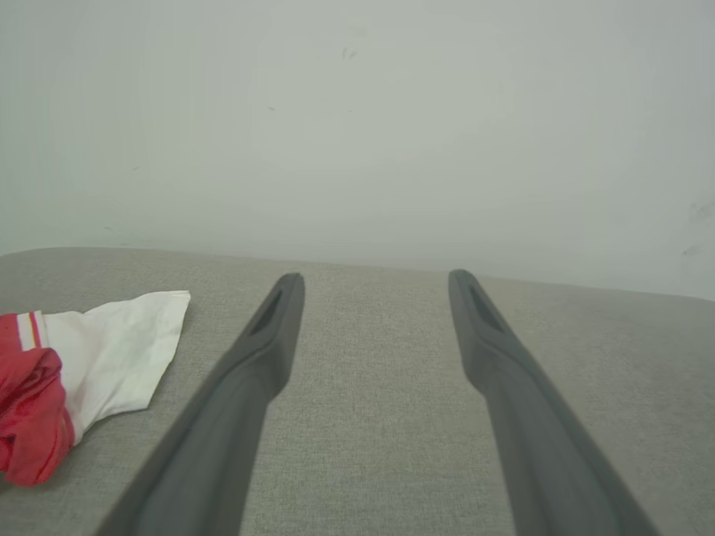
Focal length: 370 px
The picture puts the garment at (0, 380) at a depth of 20.4cm.
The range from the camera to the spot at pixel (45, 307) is 35.2cm.
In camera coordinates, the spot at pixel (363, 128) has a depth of 56.9cm.
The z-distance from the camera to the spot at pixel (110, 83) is 53.4cm.
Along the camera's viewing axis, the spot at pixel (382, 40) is 51.1cm out.
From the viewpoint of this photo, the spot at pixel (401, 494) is 22.6cm away.
